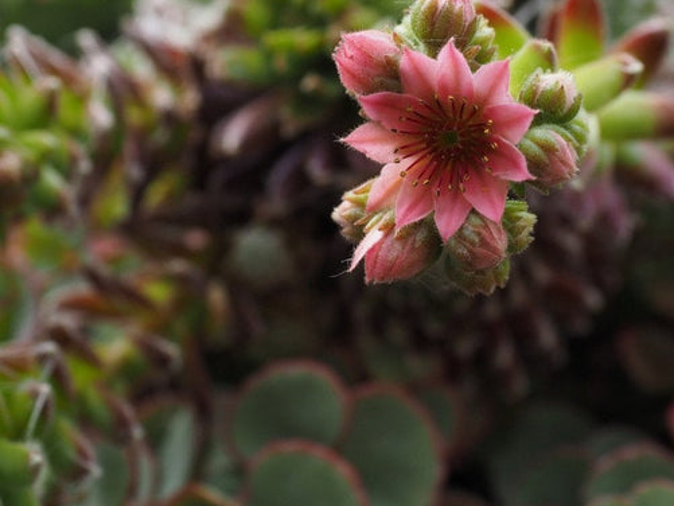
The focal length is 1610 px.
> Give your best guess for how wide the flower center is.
I'd put it at 1.2 cm.
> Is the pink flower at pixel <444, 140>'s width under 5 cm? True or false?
true
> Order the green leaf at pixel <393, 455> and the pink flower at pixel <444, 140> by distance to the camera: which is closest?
The pink flower is in front.
